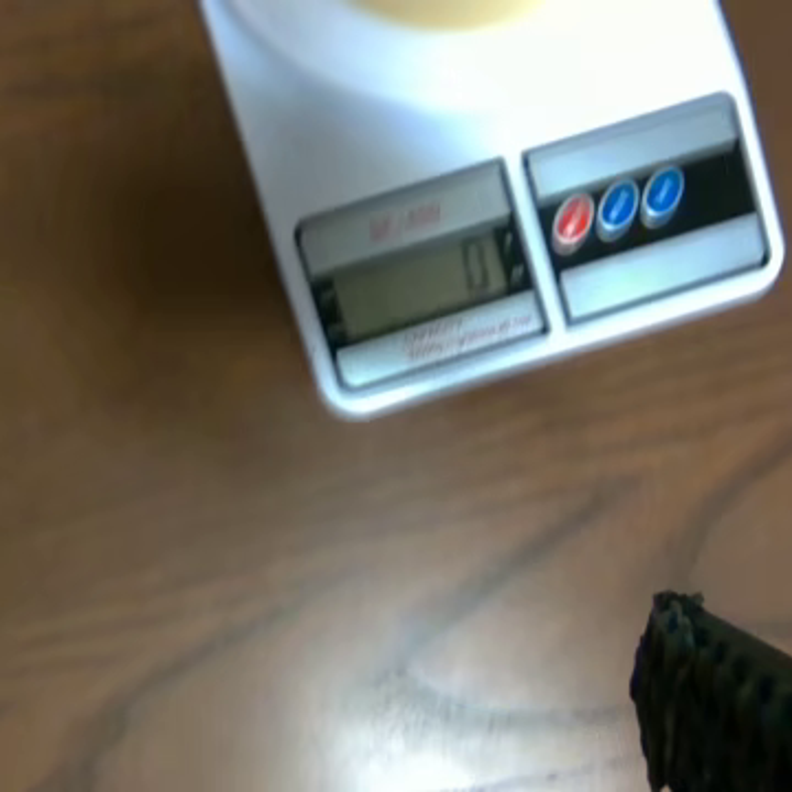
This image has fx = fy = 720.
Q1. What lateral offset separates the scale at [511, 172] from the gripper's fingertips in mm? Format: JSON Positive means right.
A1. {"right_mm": 64}

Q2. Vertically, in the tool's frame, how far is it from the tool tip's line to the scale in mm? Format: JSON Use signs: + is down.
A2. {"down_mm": -38}

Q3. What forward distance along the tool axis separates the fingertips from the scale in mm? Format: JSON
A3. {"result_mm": 155}

